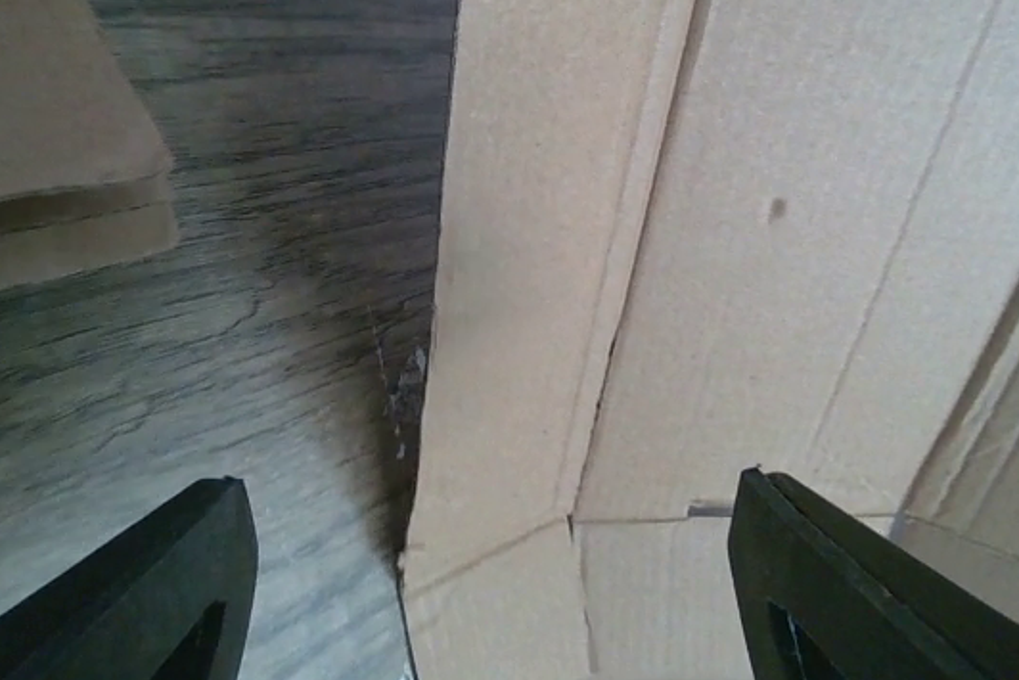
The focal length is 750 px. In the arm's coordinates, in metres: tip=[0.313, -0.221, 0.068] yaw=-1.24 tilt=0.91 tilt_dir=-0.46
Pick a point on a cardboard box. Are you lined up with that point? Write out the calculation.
Cardboard box: at (18, 159)
Going straight down, the gripper lands at: (273, 473)
Error right in the image ~ -0.053 m
Error up in the image ~ 0.040 m
Image right, in the arm's axes = (cos(yaw), sin(yaw)) = (cos(-1.24), sin(-1.24)) = (0.325, -0.946)
Image up, in the arm's axes = (-sin(yaw), cos(yaw)) = (0.946, 0.325)
Move = error right * image right + error up * image up = -0.053 * (0.325, -0.946) + 0.040 * (0.946, 0.325) = (0.021, 0.063) m
Goal = tip + move = (0.313, -0.221) + (0.021, 0.063) = (0.334, -0.158) m
Distance to move = sqrt(0.021**2 + 0.063**2) = 0.066 m
Lined up (within 0.02 m)? 0.066 >= 0.02, so no
